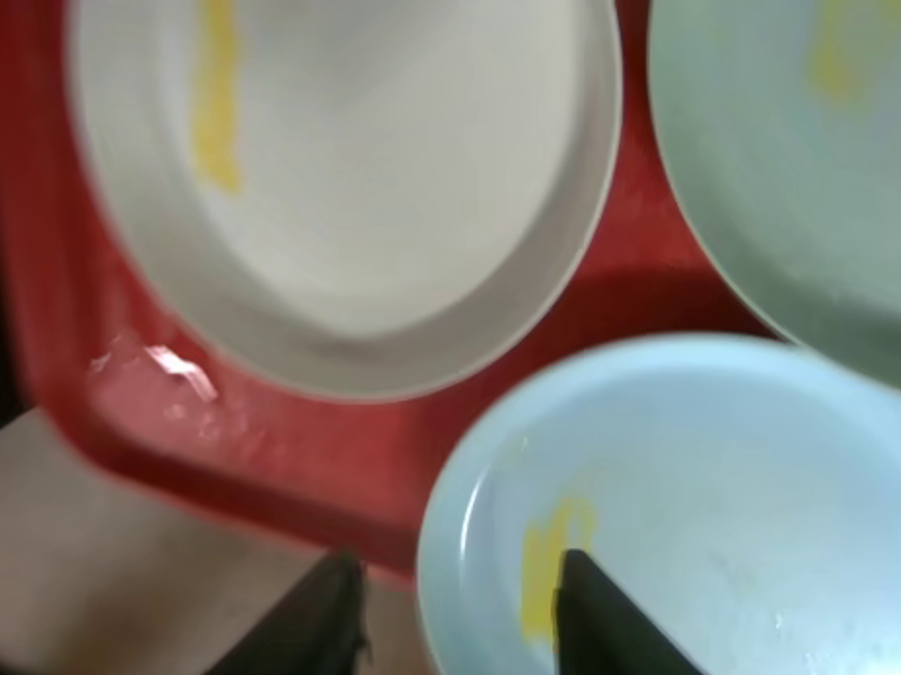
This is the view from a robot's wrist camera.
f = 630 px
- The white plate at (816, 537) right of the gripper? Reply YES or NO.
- YES
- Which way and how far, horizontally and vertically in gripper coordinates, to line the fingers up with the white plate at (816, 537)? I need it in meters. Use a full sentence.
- To center the white plate at (816, 537) on the tool axis, the gripper moves 0.118 meters to the right and 0.071 meters down.
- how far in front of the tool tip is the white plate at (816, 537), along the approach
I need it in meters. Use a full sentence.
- Only counting the approach direction, the white plate at (816, 537) is forward of the fingertip plane by 0.090 meters.
